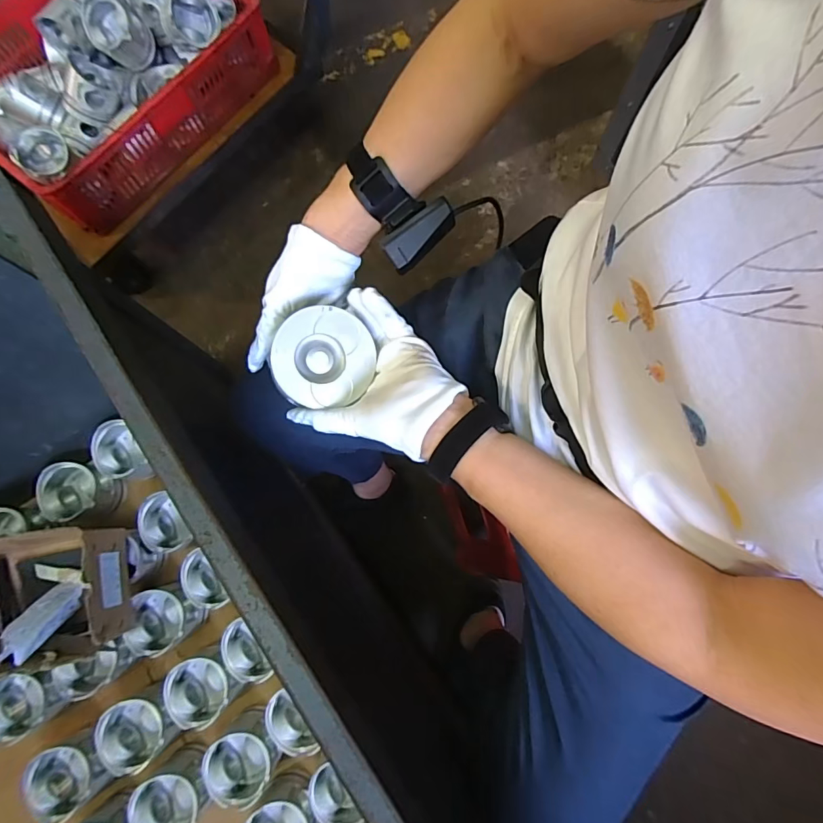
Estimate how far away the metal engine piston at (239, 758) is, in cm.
65.8
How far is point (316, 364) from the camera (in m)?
0.400
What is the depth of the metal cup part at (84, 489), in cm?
74.5
